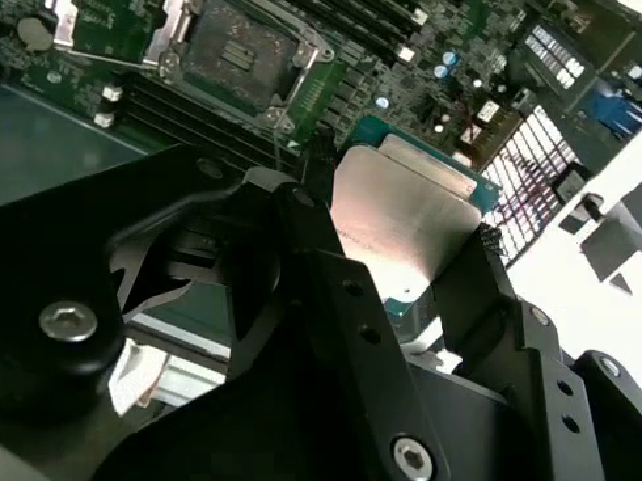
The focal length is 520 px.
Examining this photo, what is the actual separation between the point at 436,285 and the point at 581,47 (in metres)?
0.157

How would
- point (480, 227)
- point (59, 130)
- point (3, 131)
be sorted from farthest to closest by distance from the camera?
point (59, 130) → point (3, 131) → point (480, 227)

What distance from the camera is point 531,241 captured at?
21.5 cm

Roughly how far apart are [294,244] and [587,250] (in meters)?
0.375

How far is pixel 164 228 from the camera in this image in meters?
0.095

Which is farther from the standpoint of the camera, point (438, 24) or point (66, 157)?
point (66, 157)

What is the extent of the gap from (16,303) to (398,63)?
29.5 centimetres

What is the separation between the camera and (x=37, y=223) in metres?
0.077

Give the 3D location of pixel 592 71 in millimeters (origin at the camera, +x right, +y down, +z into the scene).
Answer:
(116, -72, 214)

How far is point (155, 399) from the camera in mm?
567

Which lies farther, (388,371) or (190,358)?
(190,358)

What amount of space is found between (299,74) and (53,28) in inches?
5.99

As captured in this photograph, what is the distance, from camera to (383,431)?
0.063 m

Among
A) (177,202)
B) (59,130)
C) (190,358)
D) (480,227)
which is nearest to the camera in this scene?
(177,202)

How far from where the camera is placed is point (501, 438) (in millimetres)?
80

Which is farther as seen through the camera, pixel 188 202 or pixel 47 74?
pixel 47 74

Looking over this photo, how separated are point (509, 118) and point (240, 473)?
0.978ft

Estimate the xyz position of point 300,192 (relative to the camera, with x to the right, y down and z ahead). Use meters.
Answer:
(-0.004, -0.010, 0.111)

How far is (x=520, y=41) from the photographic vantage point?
303 mm

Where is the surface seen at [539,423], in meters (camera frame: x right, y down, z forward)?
(0.034, 0.029, 0.079)

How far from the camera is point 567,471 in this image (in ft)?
0.232

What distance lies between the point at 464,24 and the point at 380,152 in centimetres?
21.6

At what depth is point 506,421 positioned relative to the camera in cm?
8.4
